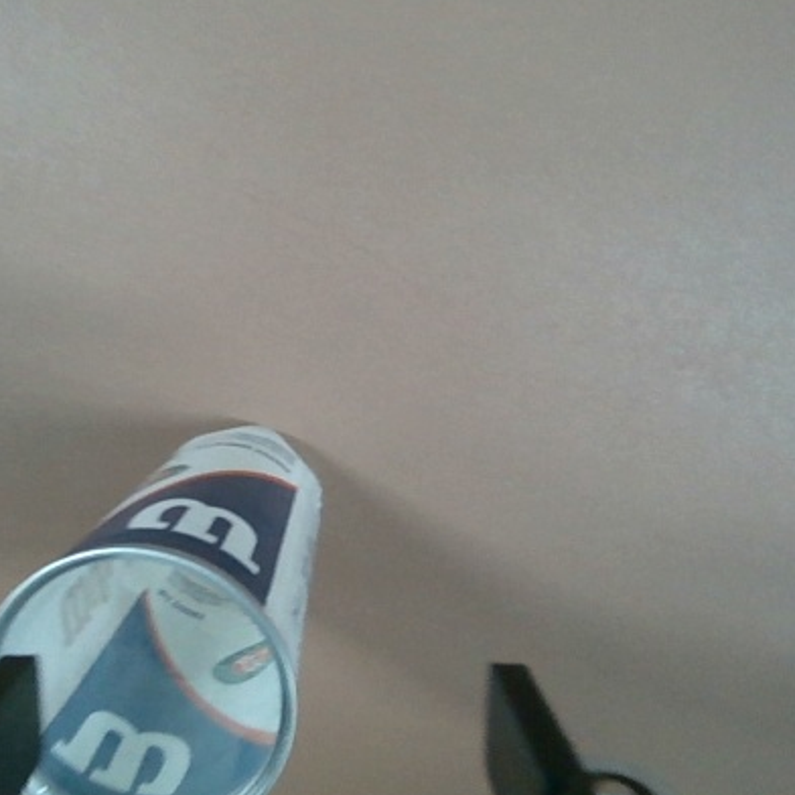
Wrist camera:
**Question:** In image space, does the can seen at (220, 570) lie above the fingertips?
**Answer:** yes

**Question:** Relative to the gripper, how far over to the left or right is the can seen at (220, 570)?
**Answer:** left by 13 mm

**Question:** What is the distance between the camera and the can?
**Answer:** 197 mm

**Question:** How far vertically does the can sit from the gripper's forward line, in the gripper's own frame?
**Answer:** up by 20 mm

